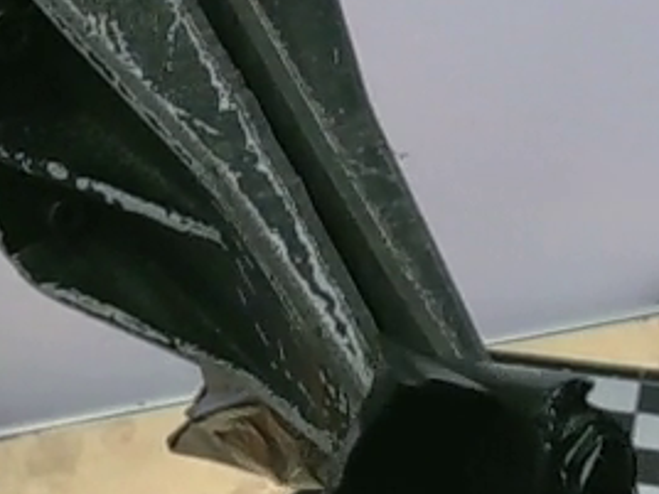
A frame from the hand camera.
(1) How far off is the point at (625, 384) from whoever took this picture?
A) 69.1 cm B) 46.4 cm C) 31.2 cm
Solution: A)
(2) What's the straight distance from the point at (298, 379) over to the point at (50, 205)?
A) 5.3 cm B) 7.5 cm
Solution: A)
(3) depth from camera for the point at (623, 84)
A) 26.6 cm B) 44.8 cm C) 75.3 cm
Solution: C)
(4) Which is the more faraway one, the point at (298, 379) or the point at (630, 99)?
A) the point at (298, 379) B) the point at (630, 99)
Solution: B)
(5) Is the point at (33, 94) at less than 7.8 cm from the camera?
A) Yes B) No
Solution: B)
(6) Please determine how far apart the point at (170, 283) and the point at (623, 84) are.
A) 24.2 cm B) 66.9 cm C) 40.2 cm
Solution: B)
